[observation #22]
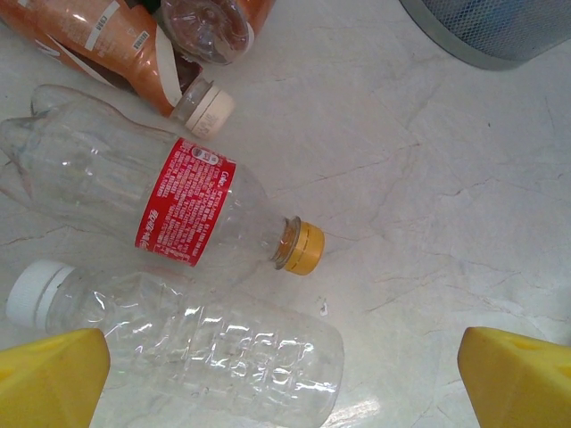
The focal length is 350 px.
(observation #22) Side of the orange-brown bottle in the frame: left.
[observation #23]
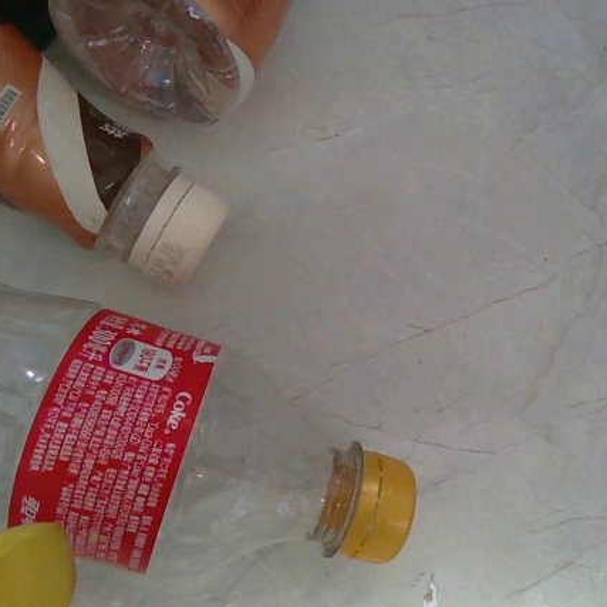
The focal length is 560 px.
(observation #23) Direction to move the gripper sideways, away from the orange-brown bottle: right.
